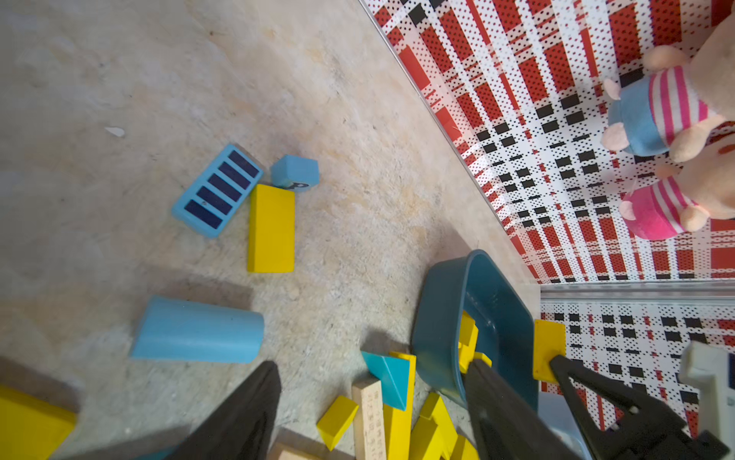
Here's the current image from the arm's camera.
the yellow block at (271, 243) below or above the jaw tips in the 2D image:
above
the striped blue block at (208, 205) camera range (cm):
16.5
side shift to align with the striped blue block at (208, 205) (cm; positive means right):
-10.5
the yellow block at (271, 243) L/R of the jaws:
left
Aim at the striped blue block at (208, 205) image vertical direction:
up
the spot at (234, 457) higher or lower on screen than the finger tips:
lower
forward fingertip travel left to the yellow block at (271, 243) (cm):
10.3
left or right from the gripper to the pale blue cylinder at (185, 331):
left
